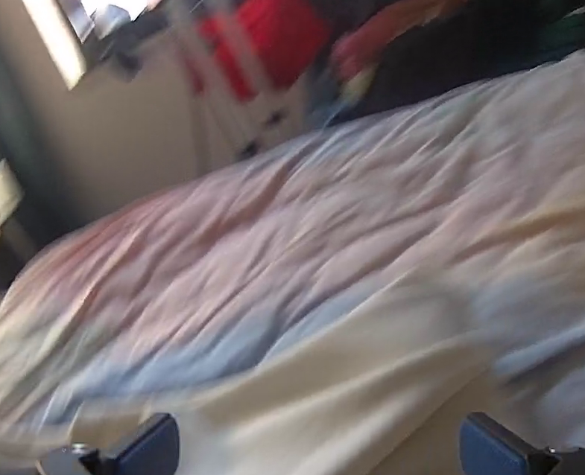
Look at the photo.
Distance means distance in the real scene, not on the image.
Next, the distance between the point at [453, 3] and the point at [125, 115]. I'd say 44.7in.
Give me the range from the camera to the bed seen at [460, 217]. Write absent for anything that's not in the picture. 18.5in or so.
